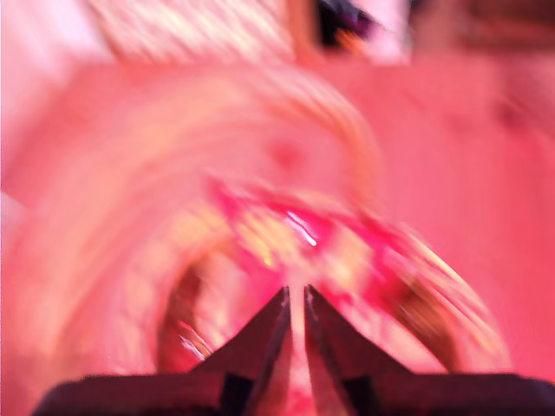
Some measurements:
Comparing the point at column 498, row 134 with the point at column 326, row 99, the nearer to the camera is the point at column 498, row 134.
From the lens, the point at column 532, row 338 is about 28.9cm away.
Relative to the camera, the point at column 48, row 330 sits at a depth of 37.2cm.
The point at column 350, row 93 is at a depth of 44.4cm.
Subtracting the depth of the point at column 511, row 329 from that of the point at column 443, row 112 gives 11.1cm.
From the point at column 498, row 134 to the point at column 350, row 93 it is 15.7cm.
